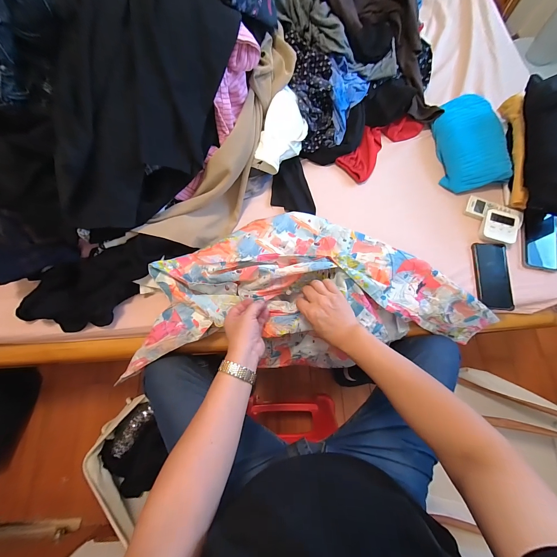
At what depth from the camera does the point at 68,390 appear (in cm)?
100.3

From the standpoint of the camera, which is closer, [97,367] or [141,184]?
[141,184]

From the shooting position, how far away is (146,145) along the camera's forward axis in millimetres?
501

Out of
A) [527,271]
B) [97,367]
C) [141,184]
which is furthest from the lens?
[97,367]

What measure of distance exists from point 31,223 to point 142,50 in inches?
15.77

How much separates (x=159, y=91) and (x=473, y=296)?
30.23 inches

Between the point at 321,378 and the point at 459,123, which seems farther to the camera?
the point at 321,378

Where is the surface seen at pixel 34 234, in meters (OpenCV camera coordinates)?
(-0.516, -0.094, 0.554)

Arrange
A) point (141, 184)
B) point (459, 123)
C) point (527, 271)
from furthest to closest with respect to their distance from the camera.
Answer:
point (459, 123) > point (527, 271) > point (141, 184)

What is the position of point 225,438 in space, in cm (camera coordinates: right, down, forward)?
(-8.0, 23.9, 39.2)

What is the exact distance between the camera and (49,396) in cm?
100.1

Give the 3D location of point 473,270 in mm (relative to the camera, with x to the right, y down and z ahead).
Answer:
(471, -19, 633)

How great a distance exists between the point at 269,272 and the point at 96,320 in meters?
0.43

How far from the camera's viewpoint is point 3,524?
91.9cm

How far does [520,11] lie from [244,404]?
2.24 m

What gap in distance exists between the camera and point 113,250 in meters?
0.59

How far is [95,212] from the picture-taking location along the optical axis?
1.672ft

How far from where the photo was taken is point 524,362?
1.05 meters

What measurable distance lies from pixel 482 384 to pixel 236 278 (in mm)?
1007

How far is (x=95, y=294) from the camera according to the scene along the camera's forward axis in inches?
24.41

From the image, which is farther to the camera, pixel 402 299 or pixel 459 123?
pixel 459 123

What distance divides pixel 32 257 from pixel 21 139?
0.26m

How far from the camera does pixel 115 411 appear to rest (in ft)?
3.42
